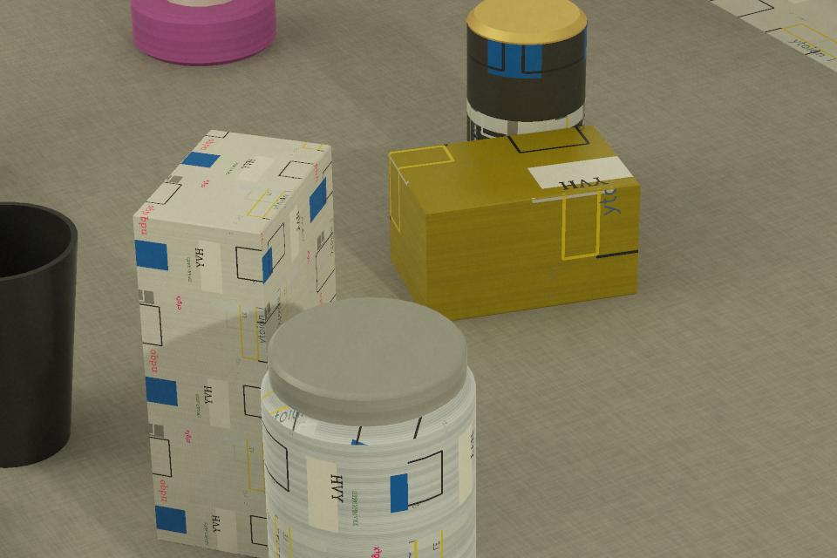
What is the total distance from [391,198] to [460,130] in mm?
179

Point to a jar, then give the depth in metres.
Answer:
[370,433], 0.954 metres

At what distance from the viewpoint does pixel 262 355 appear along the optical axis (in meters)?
1.06

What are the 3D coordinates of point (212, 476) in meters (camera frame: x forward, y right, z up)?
(1.100, -0.092, -0.088)

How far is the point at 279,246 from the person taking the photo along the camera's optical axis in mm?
1055

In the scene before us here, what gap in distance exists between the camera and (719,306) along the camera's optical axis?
1311 mm

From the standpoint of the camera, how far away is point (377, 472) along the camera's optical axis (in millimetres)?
959

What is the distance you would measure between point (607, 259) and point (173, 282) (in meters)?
0.33

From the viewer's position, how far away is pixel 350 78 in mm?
1575

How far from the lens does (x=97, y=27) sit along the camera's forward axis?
65.02 inches

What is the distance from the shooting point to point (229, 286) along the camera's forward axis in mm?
1048

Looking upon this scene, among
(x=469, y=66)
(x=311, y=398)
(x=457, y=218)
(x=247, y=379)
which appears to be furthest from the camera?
(x=469, y=66)

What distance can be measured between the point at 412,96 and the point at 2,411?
1.533 feet

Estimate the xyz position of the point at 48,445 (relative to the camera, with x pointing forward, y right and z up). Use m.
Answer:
(1.186, -0.178, -0.080)

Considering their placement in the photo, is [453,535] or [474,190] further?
[474,190]

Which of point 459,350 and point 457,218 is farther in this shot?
point 457,218

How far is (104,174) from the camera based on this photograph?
1.46m

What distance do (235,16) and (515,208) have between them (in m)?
0.37
